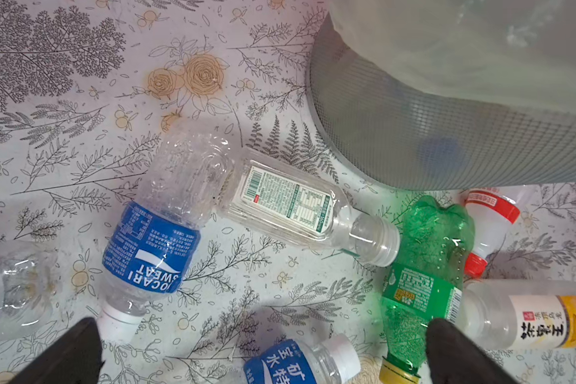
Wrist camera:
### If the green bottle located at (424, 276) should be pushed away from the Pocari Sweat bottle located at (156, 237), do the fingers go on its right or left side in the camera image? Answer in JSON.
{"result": "left"}

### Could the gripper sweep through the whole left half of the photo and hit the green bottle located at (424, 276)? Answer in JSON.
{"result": "no"}

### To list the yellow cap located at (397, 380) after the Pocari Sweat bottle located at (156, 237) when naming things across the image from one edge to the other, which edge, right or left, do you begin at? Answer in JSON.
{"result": "left"}

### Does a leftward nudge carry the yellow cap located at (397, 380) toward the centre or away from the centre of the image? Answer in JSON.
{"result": "toward the centre"}

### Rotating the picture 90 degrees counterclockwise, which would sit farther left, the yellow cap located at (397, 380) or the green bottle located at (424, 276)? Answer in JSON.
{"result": "the green bottle"}

